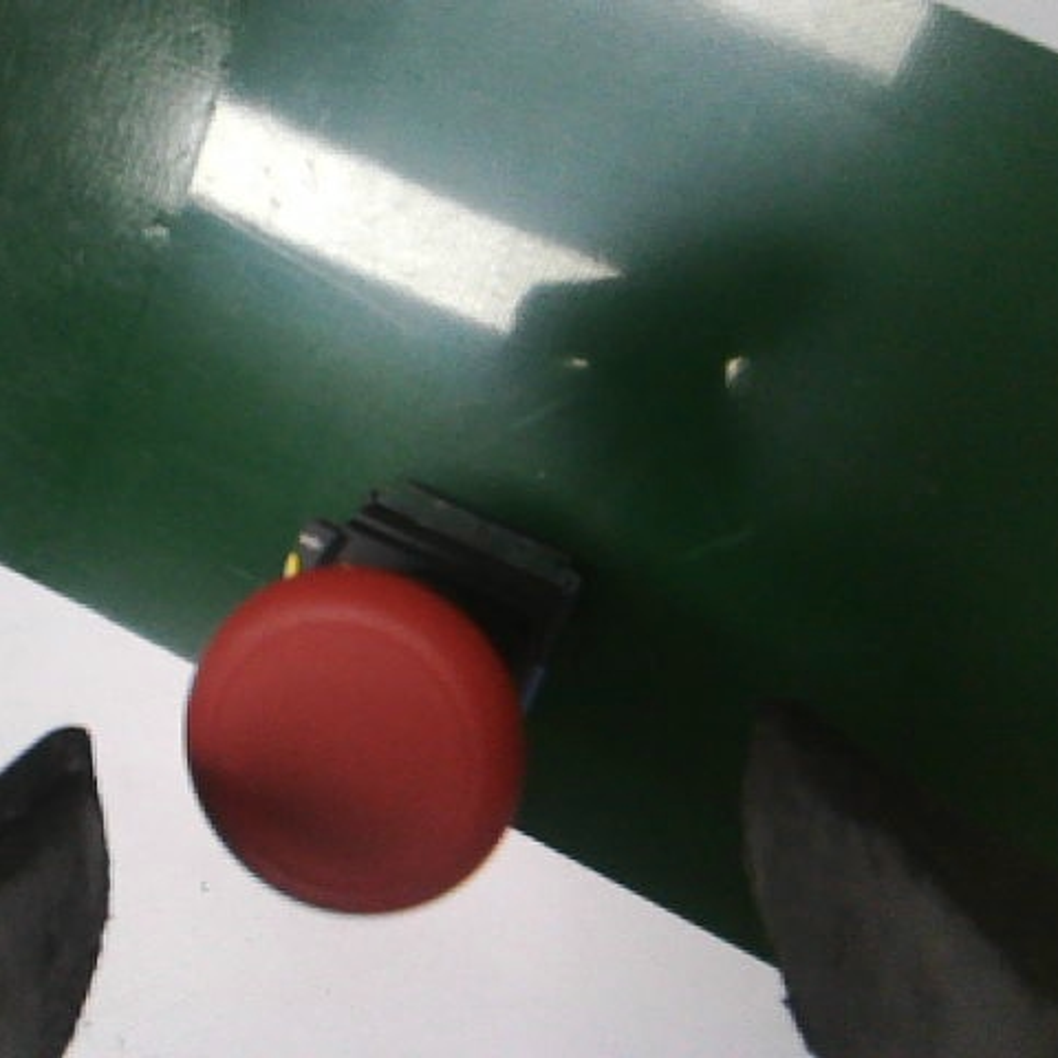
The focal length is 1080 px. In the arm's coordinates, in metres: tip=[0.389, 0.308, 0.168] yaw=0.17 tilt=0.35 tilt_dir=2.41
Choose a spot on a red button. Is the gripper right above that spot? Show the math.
Red button: at (355, 728)
Where the gripper would land: (441, 801)
Error right in the image ≈ -0.004 m
Error up in the image ≈ 0.013 m
Image right, in the arm's axes = (cos(yaw), sin(yaw)) = (cos(0.17), sin(0.17)) = (0.986, 0.169)
Image up, in the arm's axes = (-sin(yaw), cos(yaw)) = (-0.169, 0.986)
Move = error right × image right + error up × image up = -0.004 × (0.986, 0.169) + 0.013 × (-0.169, 0.986) = (-0.006, 0.012) m
Goal = tip + move = (0.389, 0.308) + (-0.006, 0.012) = (0.383, 0.320) m
Distance to move = √((-0.006)² + 0.012²) = 0.013 m
Lined up (within 0.02 m)? 0.013 < 0.02, so yes
